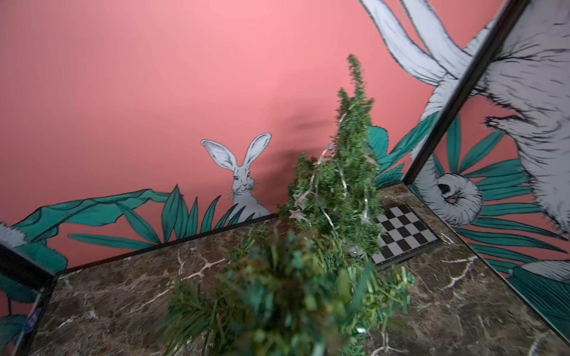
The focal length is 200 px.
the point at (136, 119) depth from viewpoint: 37cm
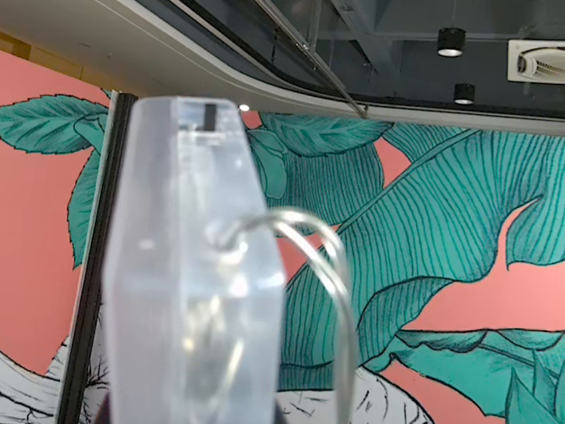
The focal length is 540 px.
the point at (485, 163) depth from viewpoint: 80cm
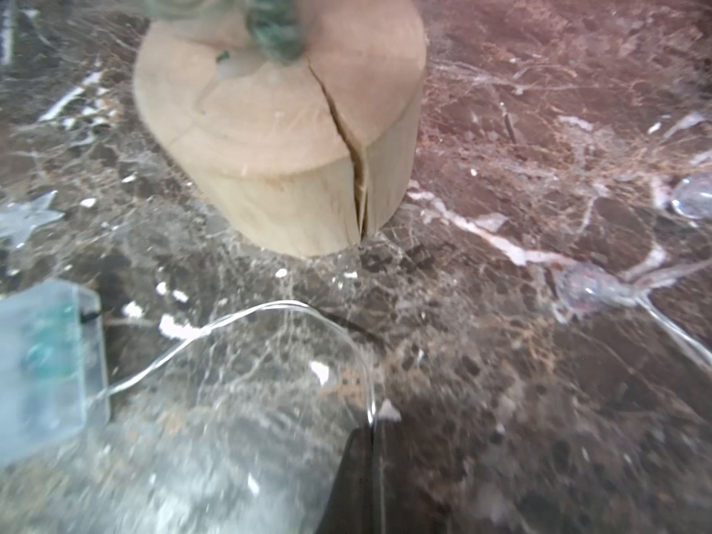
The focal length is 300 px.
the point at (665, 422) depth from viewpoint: 10cm
